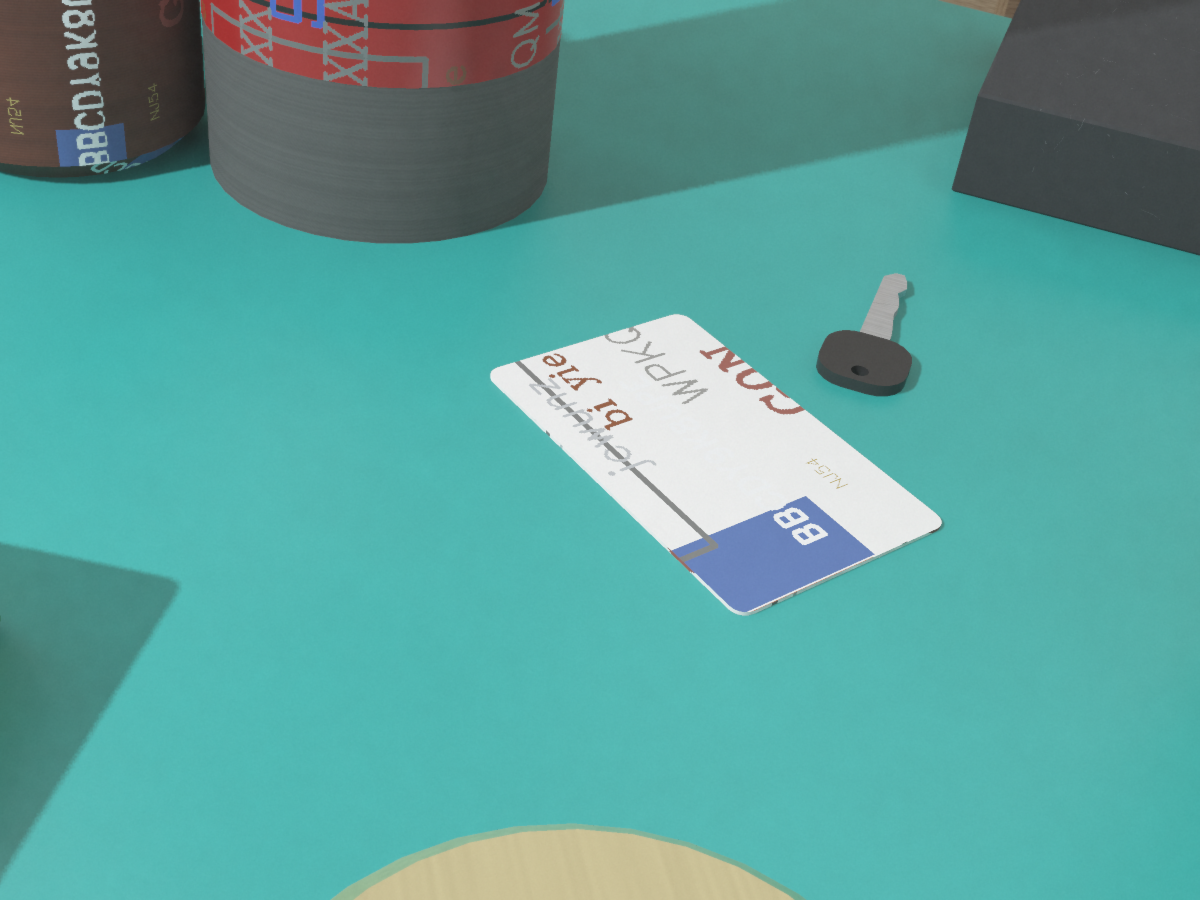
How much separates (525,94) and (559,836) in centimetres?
21.8

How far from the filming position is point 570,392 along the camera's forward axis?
12.32 inches

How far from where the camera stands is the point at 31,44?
0.337 meters

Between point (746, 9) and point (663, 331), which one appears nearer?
point (663, 331)

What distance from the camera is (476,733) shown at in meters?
0.236

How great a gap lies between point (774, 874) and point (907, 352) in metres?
0.150

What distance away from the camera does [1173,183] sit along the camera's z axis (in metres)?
0.388

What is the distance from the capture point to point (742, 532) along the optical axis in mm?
282

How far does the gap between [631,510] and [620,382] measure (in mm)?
43

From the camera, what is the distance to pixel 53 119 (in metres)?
0.349

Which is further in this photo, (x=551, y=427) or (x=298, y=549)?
(x=551, y=427)

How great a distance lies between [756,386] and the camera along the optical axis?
0.322 meters

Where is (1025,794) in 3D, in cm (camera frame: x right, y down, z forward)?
(6.9, 5.6, 23.9)

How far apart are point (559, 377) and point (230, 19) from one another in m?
0.113

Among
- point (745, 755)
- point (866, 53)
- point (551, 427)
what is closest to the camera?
point (745, 755)

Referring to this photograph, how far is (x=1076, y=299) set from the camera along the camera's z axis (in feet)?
1.215

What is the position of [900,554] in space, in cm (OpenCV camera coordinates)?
(5.8, 2.0, 28.3)
